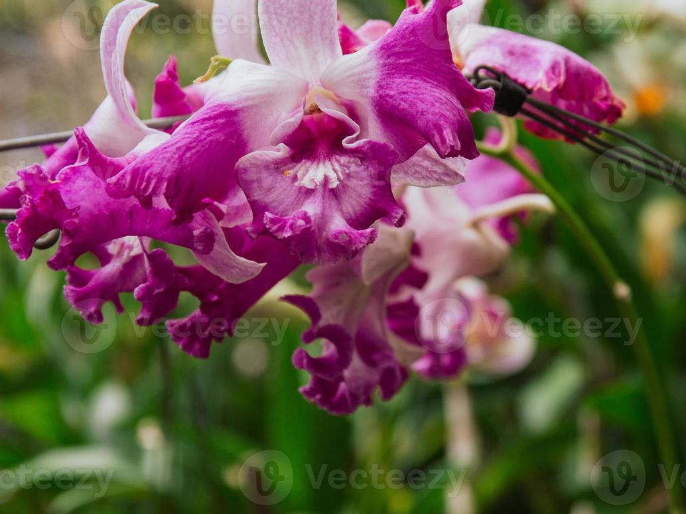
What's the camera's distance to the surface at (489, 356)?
26.1 inches.
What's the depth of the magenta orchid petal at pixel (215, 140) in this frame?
13.9 inches.
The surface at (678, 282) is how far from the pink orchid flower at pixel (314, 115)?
20.1 inches.
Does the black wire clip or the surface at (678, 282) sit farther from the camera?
The surface at (678, 282).
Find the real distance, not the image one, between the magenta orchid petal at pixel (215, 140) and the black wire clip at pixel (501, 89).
3.9 inches.
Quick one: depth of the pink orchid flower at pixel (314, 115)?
14.4 inches.
